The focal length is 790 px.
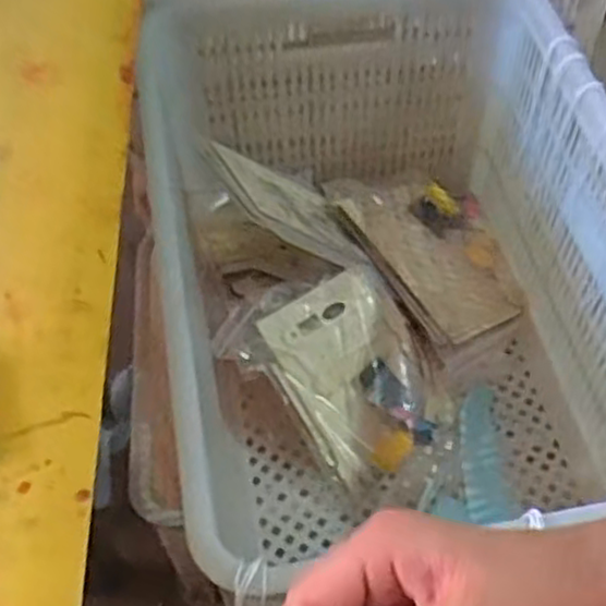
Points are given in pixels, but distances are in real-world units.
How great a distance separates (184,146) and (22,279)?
43.7 cm

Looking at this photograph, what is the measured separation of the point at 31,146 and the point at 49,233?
3.29 inches

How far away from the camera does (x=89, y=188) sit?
0.547 meters

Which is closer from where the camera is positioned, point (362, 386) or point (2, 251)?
point (2, 251)

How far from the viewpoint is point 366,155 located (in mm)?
1034

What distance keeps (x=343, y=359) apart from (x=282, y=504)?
166 mm

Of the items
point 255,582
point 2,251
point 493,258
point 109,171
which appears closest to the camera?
point 255,582

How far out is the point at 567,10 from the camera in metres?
0.928

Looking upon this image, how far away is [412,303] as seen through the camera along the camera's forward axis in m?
0.882

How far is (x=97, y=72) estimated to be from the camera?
0.626 metres

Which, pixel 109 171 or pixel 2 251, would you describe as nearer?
pixel 2 251

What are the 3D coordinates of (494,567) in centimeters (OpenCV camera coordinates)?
(7.2, 10.0, 28.9)

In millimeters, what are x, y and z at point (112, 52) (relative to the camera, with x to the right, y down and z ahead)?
(-148, -196, 646)

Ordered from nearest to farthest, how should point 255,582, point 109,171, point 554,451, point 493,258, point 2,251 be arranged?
point 255,582 → point 2,251 → point 109,171 → point 554,451 → point 493,258

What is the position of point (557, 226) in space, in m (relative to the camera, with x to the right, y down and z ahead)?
(0.268, -0.081, 0.815)

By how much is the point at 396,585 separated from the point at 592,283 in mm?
530

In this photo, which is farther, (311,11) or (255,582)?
(311,11)

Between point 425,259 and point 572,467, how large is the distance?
0.289 meters

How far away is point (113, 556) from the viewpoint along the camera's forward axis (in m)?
1.101

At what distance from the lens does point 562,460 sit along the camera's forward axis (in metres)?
0.826

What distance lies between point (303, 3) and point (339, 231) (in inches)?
9.81

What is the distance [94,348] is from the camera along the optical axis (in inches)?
18.45

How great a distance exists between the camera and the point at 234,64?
918 millimetres
